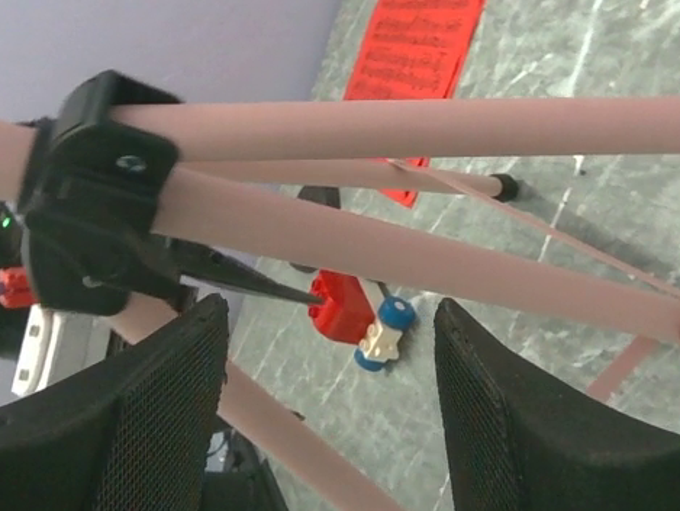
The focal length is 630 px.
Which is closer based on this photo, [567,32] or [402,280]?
[402,280]

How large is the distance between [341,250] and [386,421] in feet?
1.17

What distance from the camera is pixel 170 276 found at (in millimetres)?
163

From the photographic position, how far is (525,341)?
1.298 ft

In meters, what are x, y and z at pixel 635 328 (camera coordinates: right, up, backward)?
(0.118, -0.029, -0.248)

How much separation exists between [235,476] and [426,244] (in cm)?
56.1

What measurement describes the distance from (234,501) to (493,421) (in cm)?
64.0

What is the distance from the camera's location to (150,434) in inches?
3.70

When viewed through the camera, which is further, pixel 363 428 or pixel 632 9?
pixel 363 428

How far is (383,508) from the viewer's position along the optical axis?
19.8 cm

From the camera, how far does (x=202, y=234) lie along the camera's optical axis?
16.8 cm

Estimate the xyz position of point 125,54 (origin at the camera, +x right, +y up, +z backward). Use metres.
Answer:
(-0.265, 0.248, -0.769)

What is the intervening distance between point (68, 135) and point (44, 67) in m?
0.70

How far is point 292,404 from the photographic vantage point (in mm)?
684

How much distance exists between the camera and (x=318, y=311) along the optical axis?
0.51m

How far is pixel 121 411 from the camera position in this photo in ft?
0.27

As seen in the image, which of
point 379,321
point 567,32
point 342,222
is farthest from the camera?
point 379,321

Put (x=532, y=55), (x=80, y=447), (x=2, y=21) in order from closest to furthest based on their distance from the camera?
(x=80, y=447), (x=532, y=55), (x=2, y=21)

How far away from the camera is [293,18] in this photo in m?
0.82

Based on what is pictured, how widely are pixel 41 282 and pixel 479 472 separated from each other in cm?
11.3

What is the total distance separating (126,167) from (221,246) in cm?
3.9

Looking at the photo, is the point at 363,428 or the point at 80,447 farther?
the point at 363,428

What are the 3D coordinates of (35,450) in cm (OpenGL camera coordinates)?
(-3.0, -1.9, -6.2)
